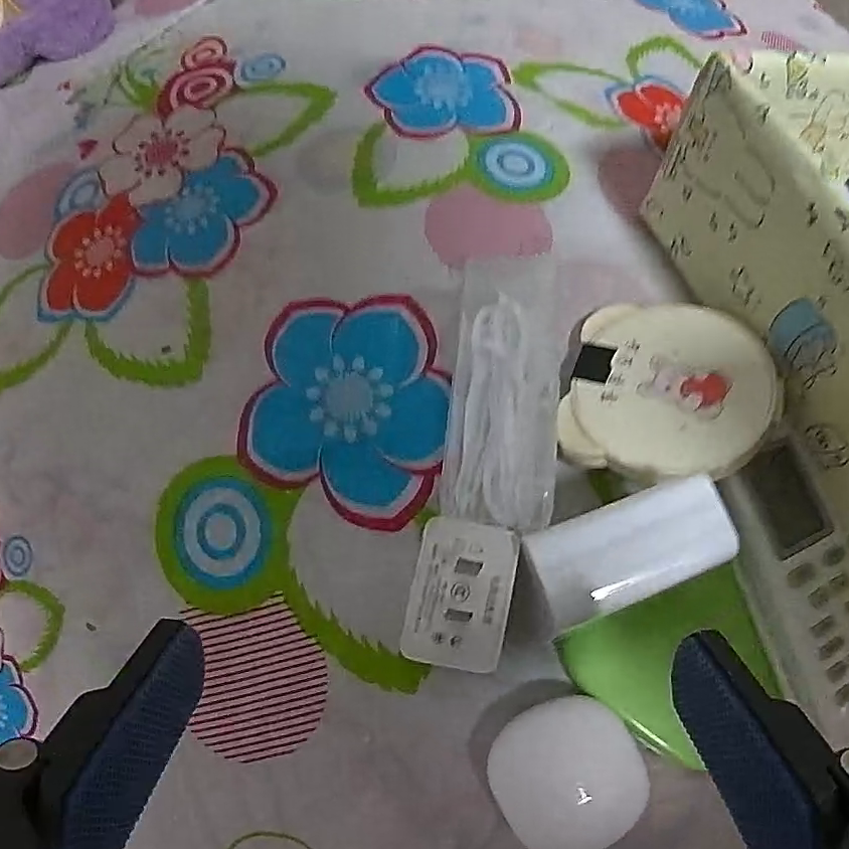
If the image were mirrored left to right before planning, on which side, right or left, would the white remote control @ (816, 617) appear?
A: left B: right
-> A: left
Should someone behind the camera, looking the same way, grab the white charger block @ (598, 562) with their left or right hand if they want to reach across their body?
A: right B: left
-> B: left
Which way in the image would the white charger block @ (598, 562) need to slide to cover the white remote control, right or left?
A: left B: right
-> B: right
